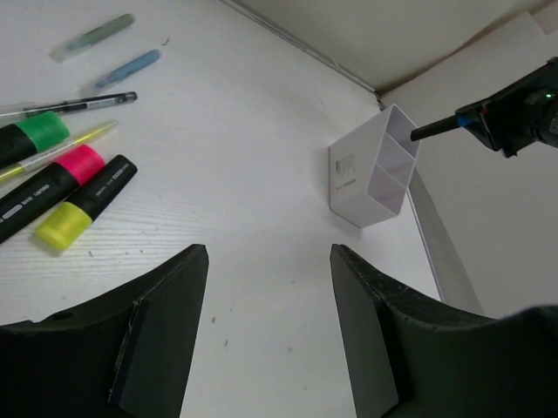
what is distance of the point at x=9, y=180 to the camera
262 millimeters.
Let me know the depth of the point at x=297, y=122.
579 millimeters.
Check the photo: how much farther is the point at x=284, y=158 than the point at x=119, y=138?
180 millimeters.
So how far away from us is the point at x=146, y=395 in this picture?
83 millimeters.
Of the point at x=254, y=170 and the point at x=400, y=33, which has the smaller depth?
The point at x=254, y=170.
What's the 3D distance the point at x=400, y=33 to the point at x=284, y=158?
471 millimeters.
